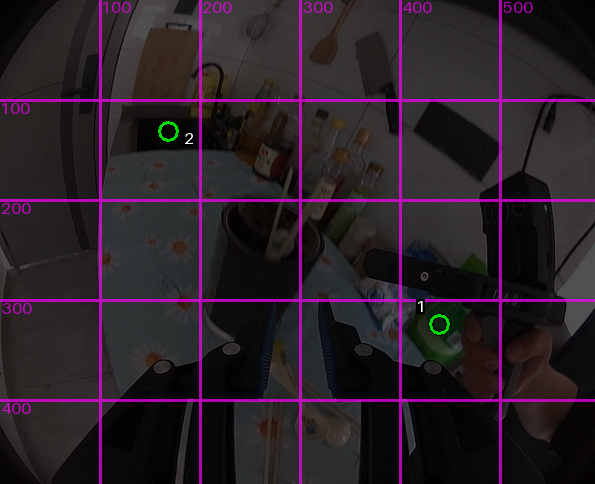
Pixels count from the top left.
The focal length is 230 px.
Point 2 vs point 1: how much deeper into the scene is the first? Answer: 44.8cm
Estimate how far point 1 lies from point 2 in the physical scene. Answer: 119.0cm
